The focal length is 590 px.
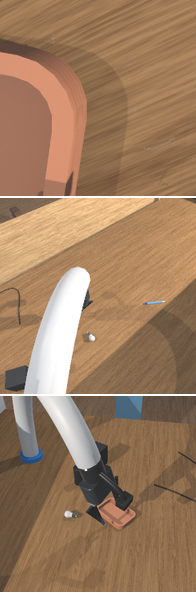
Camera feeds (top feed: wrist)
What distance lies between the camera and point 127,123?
15.9cm

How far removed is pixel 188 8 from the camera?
5.92 inches

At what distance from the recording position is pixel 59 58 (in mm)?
159

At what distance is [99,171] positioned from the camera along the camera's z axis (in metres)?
0.163

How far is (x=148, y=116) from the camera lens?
0.517 feet

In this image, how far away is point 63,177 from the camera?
0.485 ft

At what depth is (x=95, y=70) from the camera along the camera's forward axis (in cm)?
15.8

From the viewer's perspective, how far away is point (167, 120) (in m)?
0.157
